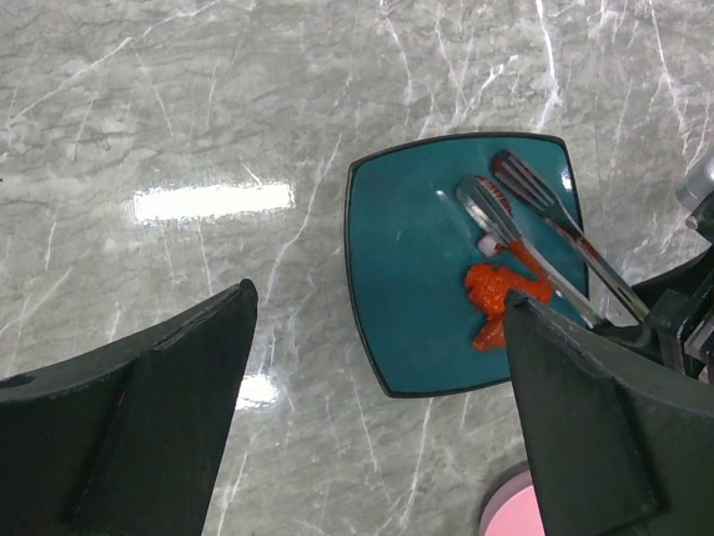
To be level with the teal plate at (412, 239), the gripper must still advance 14 centimetres.
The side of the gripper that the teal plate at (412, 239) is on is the right.
